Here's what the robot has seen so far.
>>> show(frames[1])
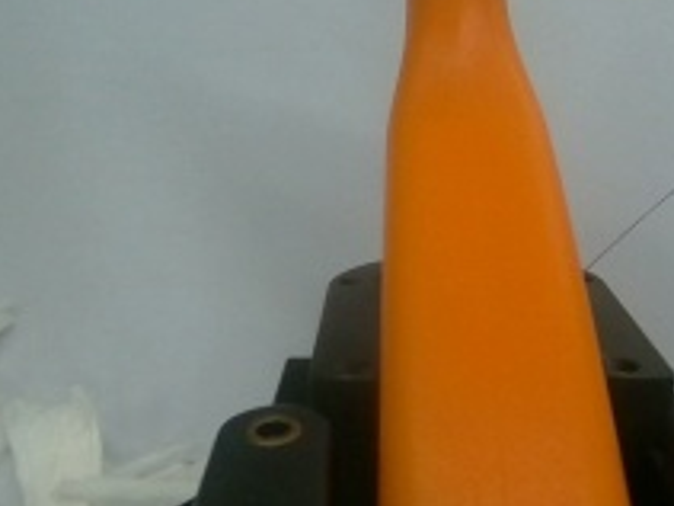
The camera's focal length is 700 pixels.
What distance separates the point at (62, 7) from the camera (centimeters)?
That's 26.2 cm.

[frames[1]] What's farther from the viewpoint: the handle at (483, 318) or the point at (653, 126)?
Looks like the point at (653, 126).

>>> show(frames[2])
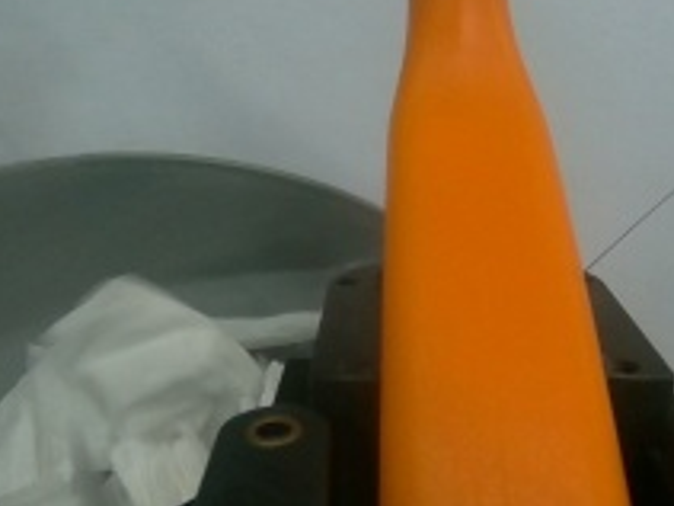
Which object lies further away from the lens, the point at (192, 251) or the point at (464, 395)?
The point at (192, 251) is further.

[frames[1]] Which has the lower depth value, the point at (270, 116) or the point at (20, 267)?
The point at (20, 267) is closer.

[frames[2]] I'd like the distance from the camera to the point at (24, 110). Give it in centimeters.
The camera is 24.3 cm from the point at (24, 110).

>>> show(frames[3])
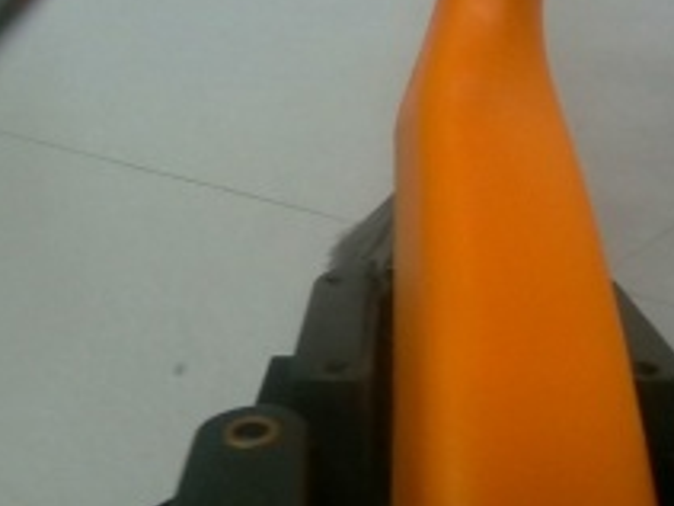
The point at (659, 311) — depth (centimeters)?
Maybe 11.8 cm.

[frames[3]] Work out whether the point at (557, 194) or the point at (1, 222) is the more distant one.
The point at (1, 222), it's more distant.

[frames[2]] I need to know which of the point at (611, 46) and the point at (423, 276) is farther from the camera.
It would be the point at (611, 46).

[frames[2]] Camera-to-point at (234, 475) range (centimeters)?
Approximately 6.7 cm.

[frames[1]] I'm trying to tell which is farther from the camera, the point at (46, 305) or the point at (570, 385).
My answer is the point at (46, 305).

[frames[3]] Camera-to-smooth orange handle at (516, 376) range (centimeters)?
About 7.1 cm.

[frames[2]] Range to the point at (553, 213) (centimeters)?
Around 8.7 cm.

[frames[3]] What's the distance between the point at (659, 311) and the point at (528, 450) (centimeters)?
6.6 cm

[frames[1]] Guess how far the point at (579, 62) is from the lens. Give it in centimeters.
About 21.1 cm from the camera.

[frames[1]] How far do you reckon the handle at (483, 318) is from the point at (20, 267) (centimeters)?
That's roughly 14.4 cm.

